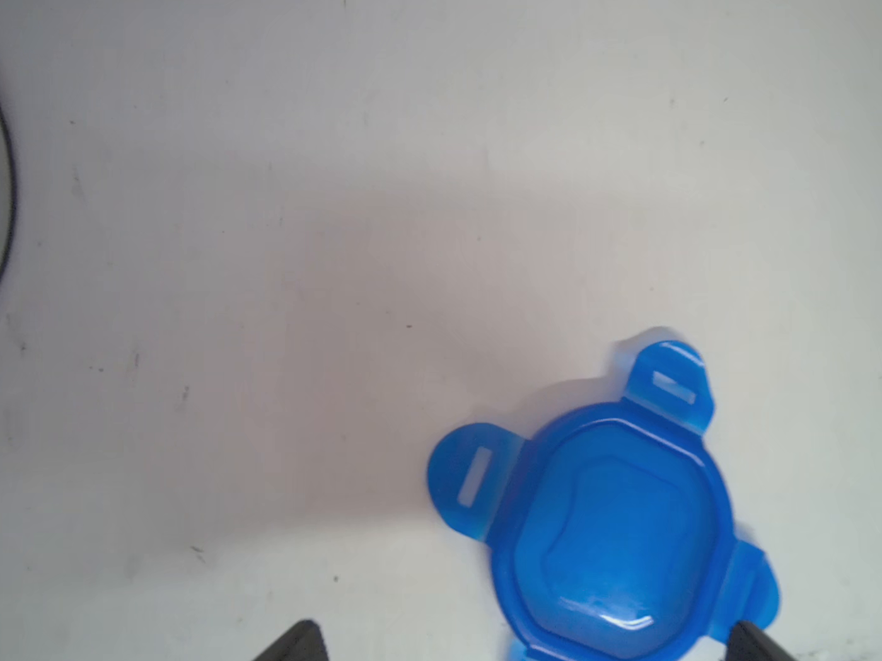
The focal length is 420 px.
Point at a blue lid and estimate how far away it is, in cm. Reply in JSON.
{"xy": [599, 506], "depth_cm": 14.4}
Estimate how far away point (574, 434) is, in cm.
14.3
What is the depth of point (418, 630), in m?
0.137
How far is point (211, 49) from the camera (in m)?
0.136
